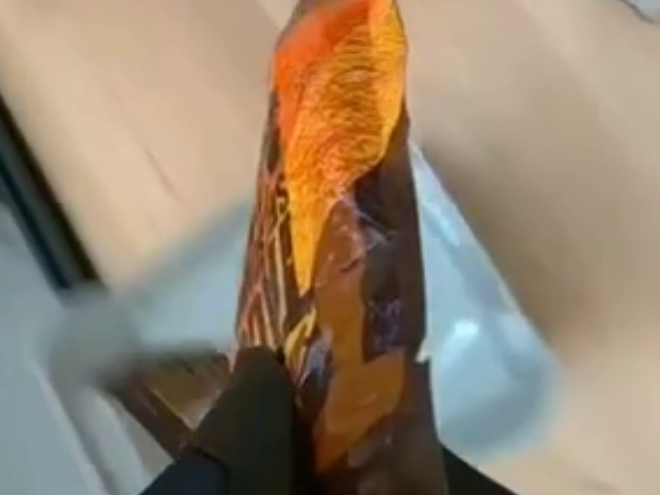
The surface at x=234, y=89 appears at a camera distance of 0.384 meters.
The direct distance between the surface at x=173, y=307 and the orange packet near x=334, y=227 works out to 0.320 meters.
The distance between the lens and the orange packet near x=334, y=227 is 0.089 meters.
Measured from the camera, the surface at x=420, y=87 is 0.358 meters away.
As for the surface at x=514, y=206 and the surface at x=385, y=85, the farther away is the surface at x=514, y=206.
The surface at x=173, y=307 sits 0.396 meters from the camera.
